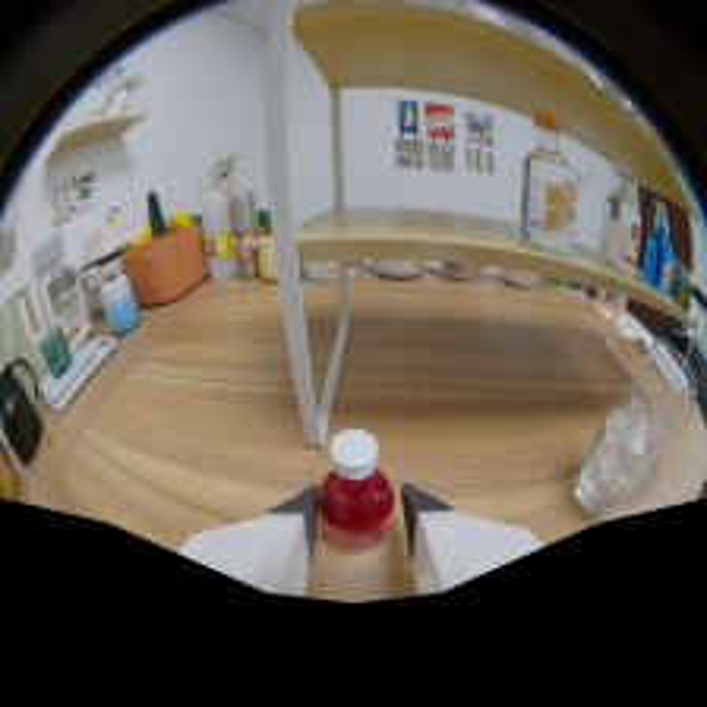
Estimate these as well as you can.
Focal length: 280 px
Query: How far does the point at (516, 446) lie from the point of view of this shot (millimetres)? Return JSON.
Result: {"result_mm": 199}
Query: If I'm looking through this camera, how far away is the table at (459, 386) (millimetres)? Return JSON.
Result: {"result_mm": 268}
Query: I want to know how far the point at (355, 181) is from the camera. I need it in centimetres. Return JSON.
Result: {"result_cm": 158.7}
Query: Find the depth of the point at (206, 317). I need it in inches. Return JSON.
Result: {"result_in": 16.8}
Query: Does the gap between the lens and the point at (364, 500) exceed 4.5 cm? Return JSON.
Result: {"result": true}
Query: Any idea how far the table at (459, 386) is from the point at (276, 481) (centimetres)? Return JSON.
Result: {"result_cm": 19.6}
